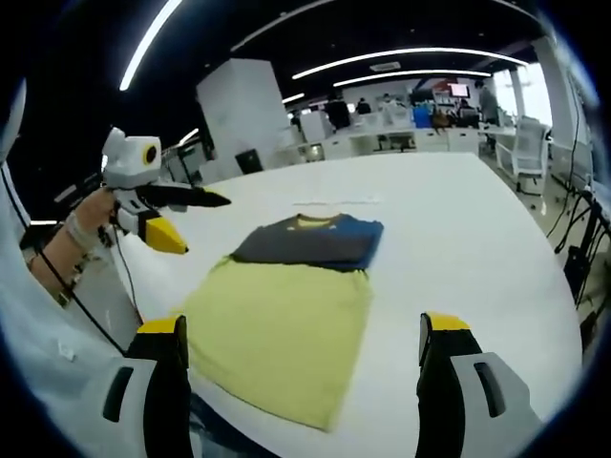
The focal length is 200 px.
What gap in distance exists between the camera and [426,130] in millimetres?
1711

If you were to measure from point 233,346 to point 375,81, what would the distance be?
7234mm

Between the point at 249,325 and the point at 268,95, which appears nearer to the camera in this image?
the point at 249,325

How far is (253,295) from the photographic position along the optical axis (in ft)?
1.134

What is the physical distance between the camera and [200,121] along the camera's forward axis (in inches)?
125.52

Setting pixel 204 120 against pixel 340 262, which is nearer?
pixel 340 262

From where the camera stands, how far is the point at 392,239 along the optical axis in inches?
14.68

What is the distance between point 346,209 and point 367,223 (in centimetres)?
12.3

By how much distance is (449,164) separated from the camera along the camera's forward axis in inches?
25.26

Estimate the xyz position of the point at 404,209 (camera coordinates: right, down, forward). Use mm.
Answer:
(255, -49, 457)

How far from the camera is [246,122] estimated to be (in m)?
2.747

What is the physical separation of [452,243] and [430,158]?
653mm

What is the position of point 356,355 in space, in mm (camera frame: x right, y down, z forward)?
(65, 150, 201)

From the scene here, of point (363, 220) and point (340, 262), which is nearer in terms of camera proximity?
point (340, 262)

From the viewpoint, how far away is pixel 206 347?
10.10 inches

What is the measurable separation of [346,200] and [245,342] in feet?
1.542

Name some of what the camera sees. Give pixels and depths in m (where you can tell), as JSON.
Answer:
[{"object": "white sleeve", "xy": [47, 343]}, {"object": "table", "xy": [459, 218], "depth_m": 0.350}]

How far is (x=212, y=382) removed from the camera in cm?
20.0
